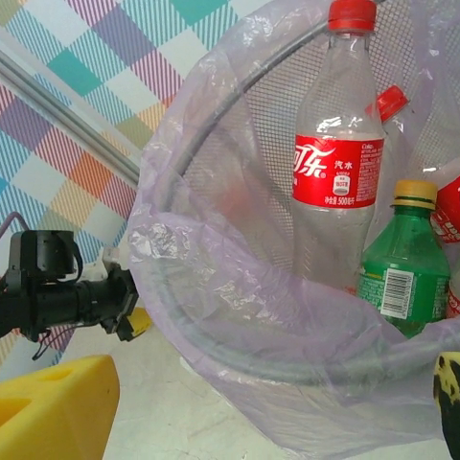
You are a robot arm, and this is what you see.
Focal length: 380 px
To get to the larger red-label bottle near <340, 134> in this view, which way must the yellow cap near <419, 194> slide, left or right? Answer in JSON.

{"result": "left"}

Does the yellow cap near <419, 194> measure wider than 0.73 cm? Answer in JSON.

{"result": true}

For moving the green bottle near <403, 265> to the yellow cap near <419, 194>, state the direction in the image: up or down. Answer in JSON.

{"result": "up"}

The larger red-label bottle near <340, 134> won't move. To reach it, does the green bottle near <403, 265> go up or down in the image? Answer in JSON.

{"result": "up"}

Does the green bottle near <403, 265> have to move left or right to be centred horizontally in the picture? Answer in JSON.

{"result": "left"}

